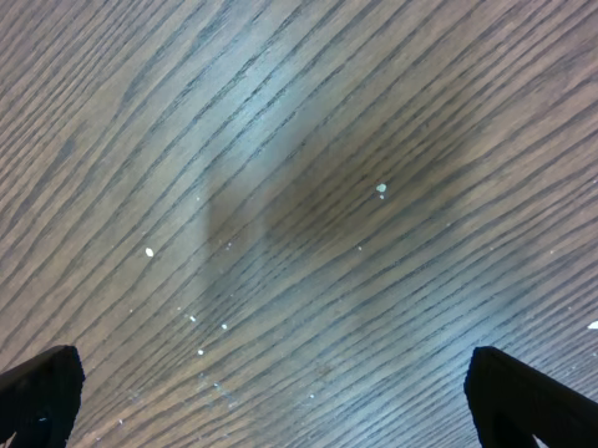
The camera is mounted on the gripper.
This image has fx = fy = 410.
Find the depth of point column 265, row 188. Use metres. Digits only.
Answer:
0.190
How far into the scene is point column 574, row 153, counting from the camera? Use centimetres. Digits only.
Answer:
18.3
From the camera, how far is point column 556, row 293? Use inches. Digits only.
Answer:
7.8
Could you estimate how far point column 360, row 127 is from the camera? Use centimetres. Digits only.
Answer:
18.3
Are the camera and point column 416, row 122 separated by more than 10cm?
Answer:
yep
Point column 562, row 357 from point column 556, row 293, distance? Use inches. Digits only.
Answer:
1.3
